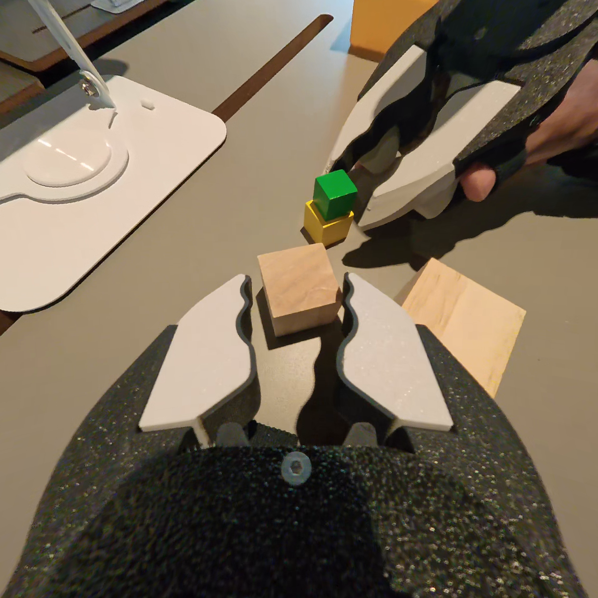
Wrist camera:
**Quick one: the spot at (x=239, y=560) or the spot at (x=338, y=83), which is farther out from the camera?**
spot at (x=338, y=83)

**From the viewpoint of this shot, is the spot at (x=309, y=32) under 15 centimeters away?**
No.

**Under 40 centimeters from the camera, the spot at (x=396, y=153)?**
Yes.

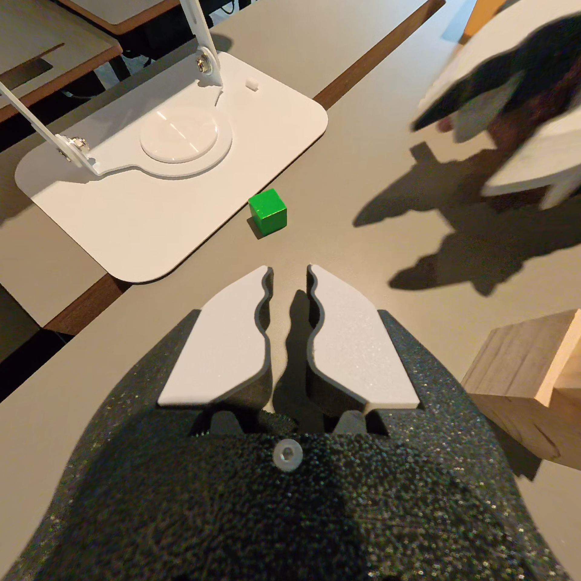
**Quick one: the spot at (x=121, y=329) or the spot at (x=522, y=243), which is farther out from the camera?**
spot at (x=522, y=243)

**From the viewpoint of this shot, is the spot at (x=344, y=130) under 40 centimeters away?**
Yes.

**Under 38 centimeters from the camera, the spot at (x=321, y=192)?**
Yes.

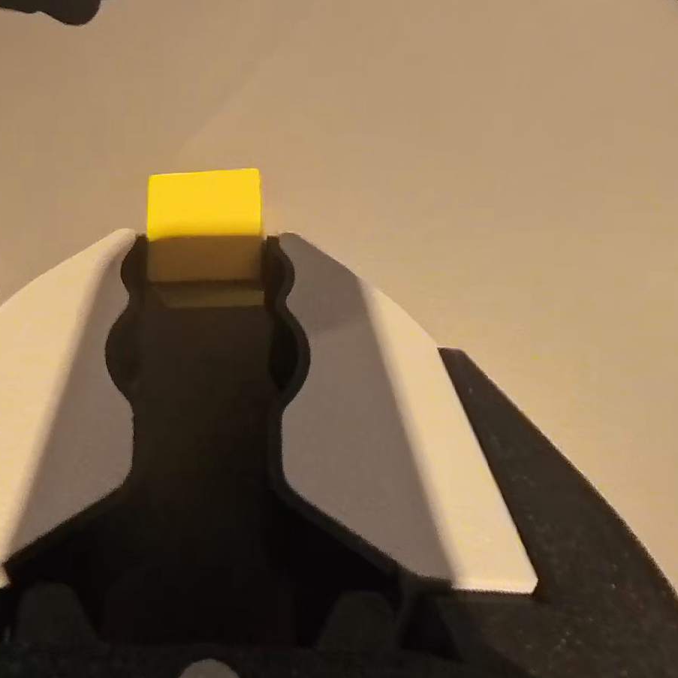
**Quick one: the spot at (x=130, y=328) or the spot at (x=194, y=28), which is farther out from the camera?**
spot at (x=194, y=28)

**From the viewpoint of this shot, is the spot at (x=64, y=106) under 9.3 centimeters away?**
No.

**Under 30 centimeters from the camera, the spot at (x=654, y=103)?**
Yes.

